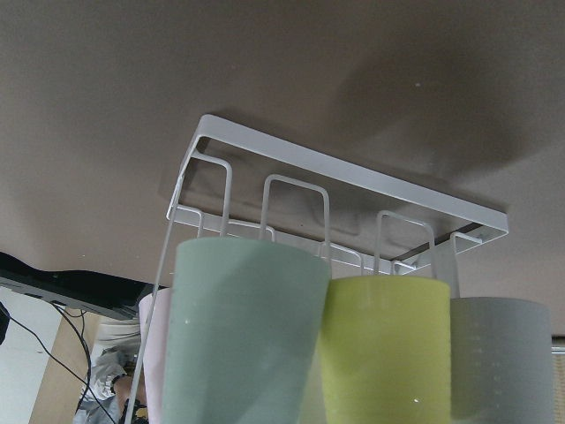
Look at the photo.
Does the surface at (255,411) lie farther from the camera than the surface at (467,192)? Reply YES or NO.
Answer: NO
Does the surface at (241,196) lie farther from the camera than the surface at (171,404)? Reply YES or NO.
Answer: YES
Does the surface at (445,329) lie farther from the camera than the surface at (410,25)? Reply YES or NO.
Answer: YES
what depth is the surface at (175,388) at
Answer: About 16.7 cm
